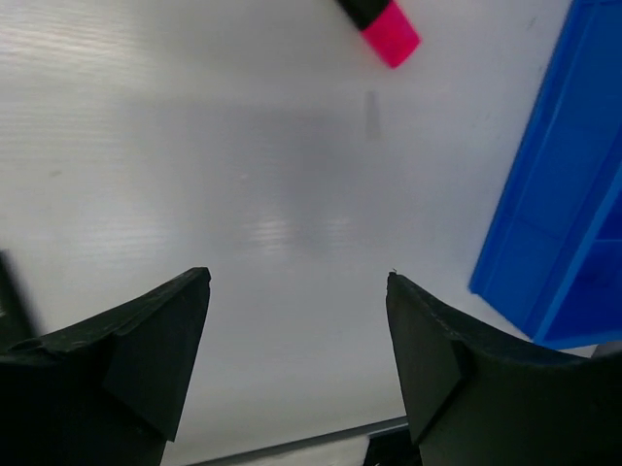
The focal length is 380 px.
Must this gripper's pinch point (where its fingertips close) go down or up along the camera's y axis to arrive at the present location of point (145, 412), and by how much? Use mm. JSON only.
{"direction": "down", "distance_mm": 27}

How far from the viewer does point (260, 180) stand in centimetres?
25.6

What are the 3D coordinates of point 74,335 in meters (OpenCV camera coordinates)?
(-0.051, 0.021, 0.081)

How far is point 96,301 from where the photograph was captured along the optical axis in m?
0.256

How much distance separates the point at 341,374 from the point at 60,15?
340 mm

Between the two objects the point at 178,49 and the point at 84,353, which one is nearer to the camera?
the point at 84,353

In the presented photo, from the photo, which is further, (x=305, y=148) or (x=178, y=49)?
(x=305, y=148)

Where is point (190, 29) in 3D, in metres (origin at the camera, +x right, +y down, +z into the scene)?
(-0.065, -0.113, 0.206)

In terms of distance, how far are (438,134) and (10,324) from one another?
0.314 m

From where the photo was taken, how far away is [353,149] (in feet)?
0.881

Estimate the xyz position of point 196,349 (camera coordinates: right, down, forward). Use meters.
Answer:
(-0.041, 0.040, 0.136)

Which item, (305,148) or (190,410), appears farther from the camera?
(190,410)

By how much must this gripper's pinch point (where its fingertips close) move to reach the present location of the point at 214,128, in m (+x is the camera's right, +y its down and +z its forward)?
(-0.053, -0.083, 0.083)

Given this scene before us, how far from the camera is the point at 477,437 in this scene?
0.069 metres

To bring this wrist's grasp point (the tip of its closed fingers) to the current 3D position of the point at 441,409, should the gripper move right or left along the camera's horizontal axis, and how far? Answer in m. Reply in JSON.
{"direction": "right", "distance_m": 0.035}

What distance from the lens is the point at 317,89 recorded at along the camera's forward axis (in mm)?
242

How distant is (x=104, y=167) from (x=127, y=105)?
39 millimetres

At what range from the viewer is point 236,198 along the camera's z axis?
257 mm

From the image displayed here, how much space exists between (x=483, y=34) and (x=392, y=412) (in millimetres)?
375

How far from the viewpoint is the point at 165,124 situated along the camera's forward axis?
22.3 centimetres

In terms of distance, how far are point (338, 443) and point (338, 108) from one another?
13.57 inches

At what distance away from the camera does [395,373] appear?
395mm

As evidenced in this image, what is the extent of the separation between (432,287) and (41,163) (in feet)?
1.032

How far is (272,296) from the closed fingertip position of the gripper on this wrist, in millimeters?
157

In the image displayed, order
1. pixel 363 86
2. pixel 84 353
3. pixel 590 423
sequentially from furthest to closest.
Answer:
1. pixel 363 86
2. pixel 84 353
3. pixel 590 423

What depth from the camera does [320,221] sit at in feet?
0.937

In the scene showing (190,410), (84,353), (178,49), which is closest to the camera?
(84,353)
